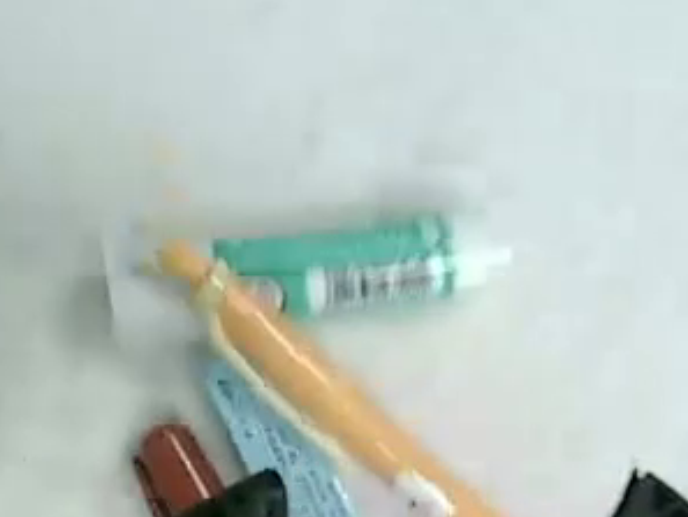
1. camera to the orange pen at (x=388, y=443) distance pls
Around 21.6 centimetres.
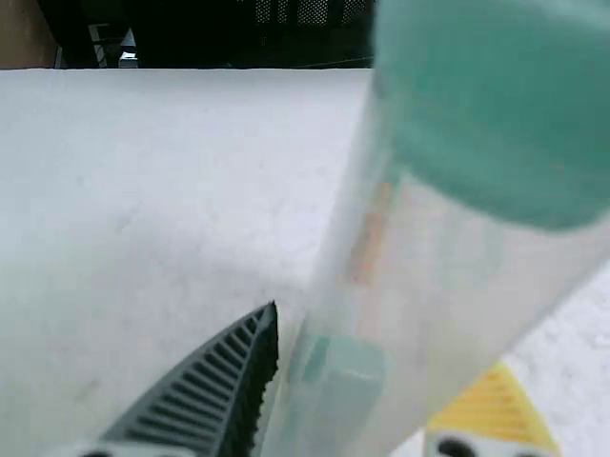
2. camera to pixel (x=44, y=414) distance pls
Around 20.2 centimetres.
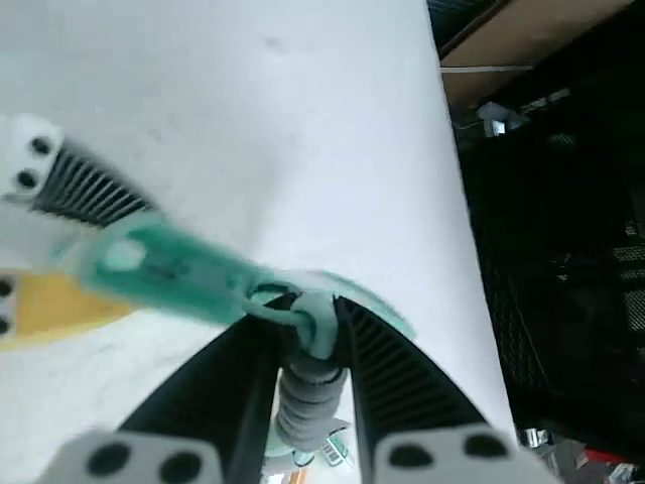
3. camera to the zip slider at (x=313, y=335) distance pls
Around 12.3 centimetres.
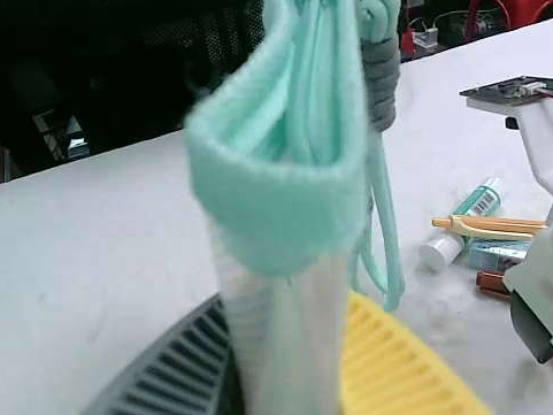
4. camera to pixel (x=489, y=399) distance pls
Around 24.6 centimetres.
